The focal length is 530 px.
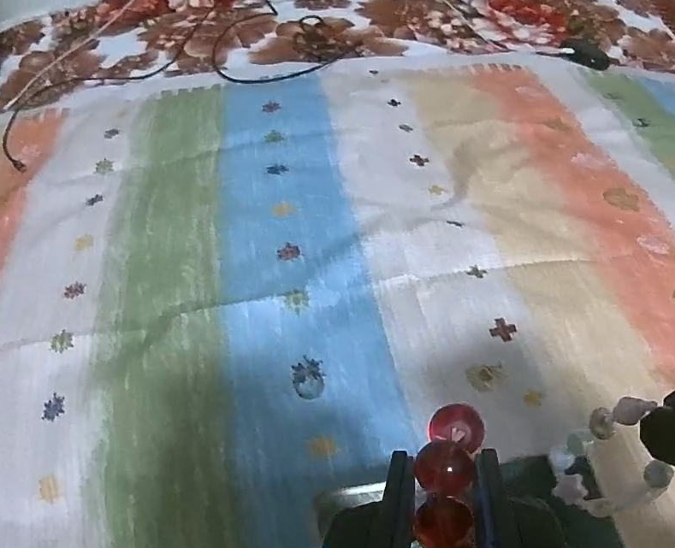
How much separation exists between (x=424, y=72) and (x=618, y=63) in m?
0.363

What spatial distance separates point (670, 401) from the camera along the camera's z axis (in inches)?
5.56

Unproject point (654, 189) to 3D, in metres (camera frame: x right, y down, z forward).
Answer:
(0.340, -0.103, 0.498)

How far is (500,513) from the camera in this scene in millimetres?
87

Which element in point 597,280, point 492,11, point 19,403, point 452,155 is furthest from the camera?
point 492,11

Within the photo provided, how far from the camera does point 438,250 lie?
1.380 ft

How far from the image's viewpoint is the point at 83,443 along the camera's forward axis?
30.8 centimetres

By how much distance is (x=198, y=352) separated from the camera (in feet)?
1.183

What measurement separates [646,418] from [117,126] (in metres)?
0.619

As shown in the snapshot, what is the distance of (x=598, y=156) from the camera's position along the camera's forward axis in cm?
53.5

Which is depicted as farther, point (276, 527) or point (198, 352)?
point (198, 352)

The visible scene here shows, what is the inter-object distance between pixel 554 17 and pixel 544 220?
562 millimetres

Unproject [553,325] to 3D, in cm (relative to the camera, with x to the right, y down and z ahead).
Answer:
(16.0, 3.6, 36.6)

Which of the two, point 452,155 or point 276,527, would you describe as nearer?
point 276,527

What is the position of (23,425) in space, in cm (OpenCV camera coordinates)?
(-23.0, 9.6, 31.7)

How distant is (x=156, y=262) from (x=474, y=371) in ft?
0.887

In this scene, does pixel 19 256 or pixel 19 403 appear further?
pixel 19 256

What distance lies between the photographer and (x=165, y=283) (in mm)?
410

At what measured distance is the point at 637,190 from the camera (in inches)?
19.43

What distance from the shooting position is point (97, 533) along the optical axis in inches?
10.41

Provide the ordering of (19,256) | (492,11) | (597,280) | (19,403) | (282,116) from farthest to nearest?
1. (492,11)
2. (282,116)
3. (19,256)
4. (597,280)
5. (19,403)

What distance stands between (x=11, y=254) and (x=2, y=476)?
0.762 feet

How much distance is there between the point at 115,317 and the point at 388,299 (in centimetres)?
21.3
